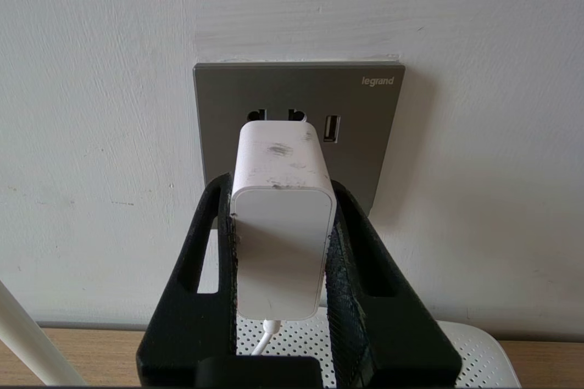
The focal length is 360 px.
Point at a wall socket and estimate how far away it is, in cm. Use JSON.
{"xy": [366, 126], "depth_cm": 15.2}
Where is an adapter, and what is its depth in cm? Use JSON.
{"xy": [281, 220], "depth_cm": 10.3}
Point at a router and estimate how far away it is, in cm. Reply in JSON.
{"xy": [476, 352], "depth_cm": 20.6}
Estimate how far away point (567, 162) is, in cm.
16.8
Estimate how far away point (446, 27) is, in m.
0.135
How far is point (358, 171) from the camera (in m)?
0.166
